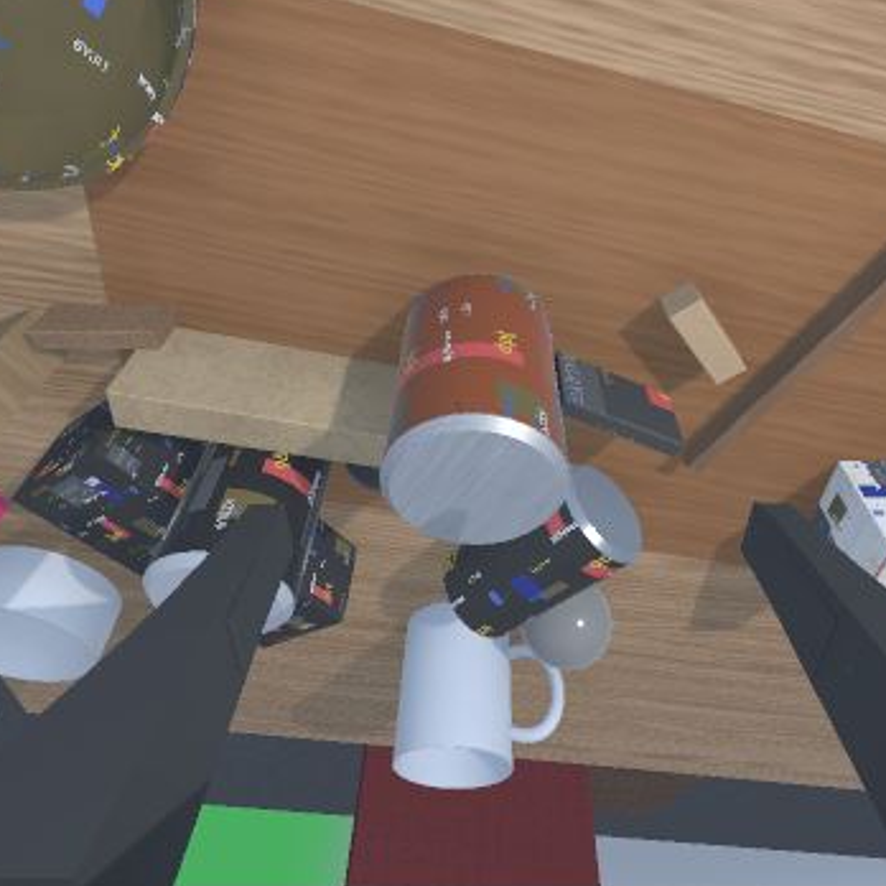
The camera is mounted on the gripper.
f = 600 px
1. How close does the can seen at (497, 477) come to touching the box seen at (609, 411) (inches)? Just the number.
0.2
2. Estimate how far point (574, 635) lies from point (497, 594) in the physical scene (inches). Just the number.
3.1
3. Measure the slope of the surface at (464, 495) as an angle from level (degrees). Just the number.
0
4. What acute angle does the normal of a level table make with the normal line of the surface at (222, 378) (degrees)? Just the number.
90
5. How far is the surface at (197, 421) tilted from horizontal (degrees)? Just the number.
1
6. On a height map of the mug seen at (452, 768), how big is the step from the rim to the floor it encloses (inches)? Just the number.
4.2
